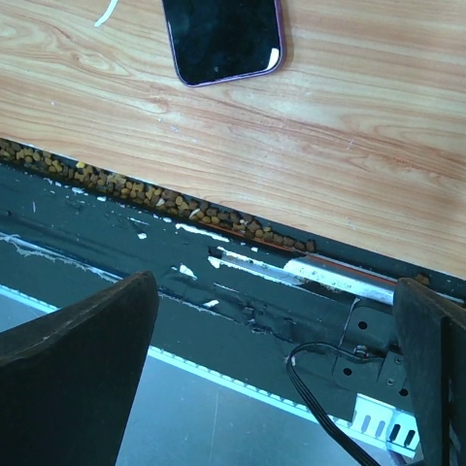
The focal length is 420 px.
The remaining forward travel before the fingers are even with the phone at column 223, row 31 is 16.2 cm.
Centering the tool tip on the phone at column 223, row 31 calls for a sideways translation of 3.3 cm left.
